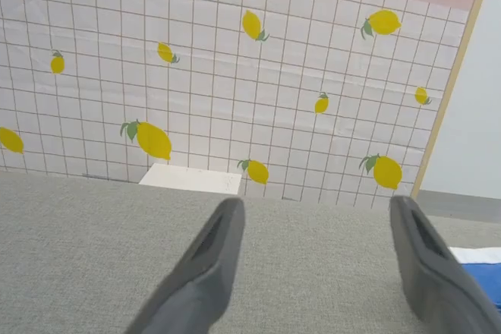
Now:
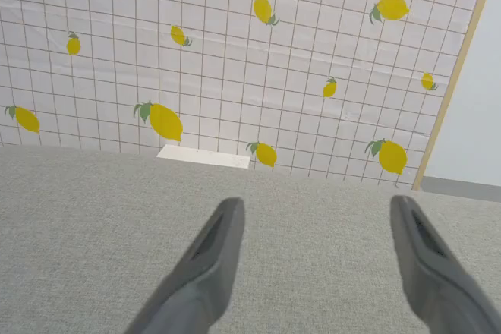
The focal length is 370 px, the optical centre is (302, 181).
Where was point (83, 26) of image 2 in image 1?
[68, 44]
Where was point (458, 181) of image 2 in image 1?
[454, 194]
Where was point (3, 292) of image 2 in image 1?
out of view
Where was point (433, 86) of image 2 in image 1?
[427, 101]
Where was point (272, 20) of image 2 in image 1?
[262, 35]
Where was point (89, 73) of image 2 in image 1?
[75, 92]
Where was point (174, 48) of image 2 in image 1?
[162, 65]
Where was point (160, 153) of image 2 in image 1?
[147, 174]
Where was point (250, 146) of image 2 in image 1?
[241, 163]
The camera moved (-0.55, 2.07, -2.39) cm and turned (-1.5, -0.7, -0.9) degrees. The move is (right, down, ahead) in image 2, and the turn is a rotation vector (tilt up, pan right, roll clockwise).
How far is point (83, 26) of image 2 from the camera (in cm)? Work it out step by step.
Match in image 1: (68, 44)
Lens distortion: small
Corrected for the turn = (68, 44) rotated by (1.5, 0.7, 0.9) degrees = (74, 30)
Disparity in x = 74 - 83 = -9 px, too small to triangulate
Depth: about 80.9 cm
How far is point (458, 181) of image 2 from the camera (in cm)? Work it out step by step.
Match in image 1: (454, 194)
Lens distortion: small
Corrected for the turn = (454, 194) rotated by (1.5, 0.7, 0.9) degrees = (459, 187)
Disparity in y = 187 - 181 = 6 px, too small to triangulate
Depth: about 123.6 cm
